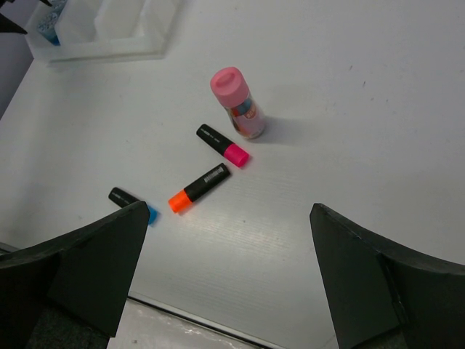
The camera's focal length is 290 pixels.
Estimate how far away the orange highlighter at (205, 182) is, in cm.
43.7
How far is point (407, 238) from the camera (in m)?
0.330
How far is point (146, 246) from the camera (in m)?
0.441
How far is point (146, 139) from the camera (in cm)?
52.0
